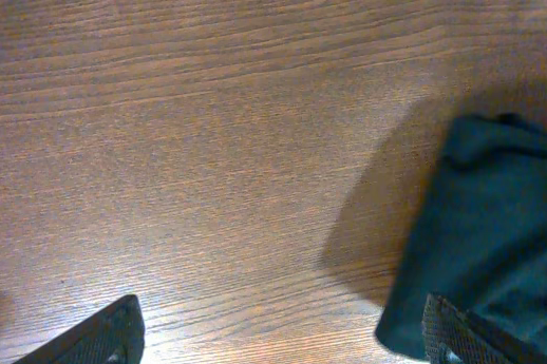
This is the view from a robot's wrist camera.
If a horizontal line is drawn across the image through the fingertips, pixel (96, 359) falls below it.
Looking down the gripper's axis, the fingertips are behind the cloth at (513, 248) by 10.7 centimetres.
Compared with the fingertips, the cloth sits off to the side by 14.5 centimetres right.
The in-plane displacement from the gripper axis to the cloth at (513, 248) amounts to 14.5 centimetres right and 5.5 centimetres down.
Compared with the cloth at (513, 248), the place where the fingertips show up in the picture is lower.
